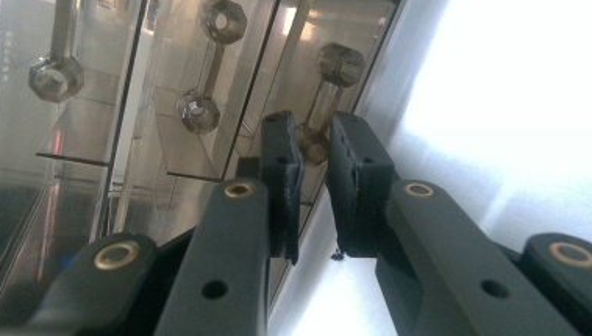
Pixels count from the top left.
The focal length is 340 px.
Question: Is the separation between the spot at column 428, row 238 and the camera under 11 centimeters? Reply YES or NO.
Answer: YES.

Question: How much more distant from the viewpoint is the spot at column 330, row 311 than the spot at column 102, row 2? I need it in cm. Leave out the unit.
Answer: 3.8

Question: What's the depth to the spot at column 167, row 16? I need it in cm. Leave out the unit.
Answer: 8.5

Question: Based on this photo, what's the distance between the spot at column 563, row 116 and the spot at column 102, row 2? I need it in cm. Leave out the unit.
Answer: 10.1

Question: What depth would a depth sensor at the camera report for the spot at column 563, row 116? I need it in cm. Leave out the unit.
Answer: 6.6

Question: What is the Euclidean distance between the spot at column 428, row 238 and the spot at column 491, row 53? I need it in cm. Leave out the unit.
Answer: 4.9

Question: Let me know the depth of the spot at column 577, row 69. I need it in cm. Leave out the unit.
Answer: 6.5

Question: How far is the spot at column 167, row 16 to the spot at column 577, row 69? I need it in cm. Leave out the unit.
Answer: 9.0

